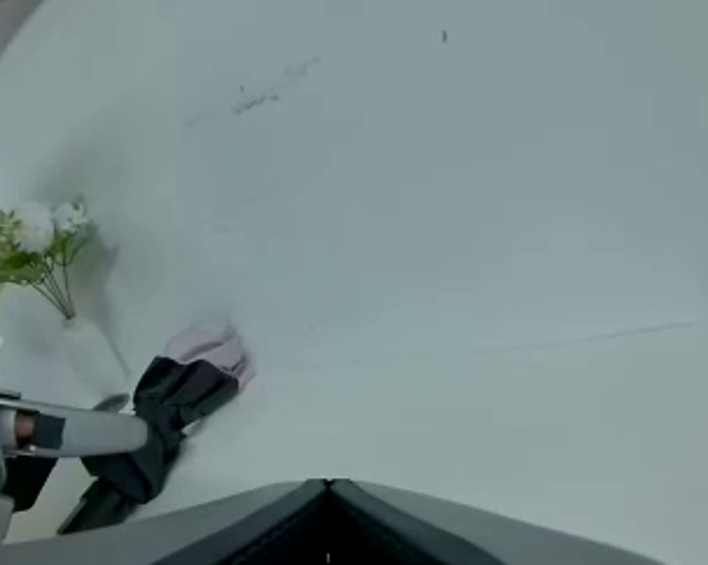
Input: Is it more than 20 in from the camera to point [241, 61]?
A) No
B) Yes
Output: A
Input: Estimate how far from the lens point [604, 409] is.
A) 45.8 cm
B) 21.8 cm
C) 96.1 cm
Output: B
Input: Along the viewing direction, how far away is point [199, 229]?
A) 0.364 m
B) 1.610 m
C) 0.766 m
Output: A
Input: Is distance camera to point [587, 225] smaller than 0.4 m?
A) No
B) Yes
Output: B
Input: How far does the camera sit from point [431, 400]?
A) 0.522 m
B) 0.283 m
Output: B
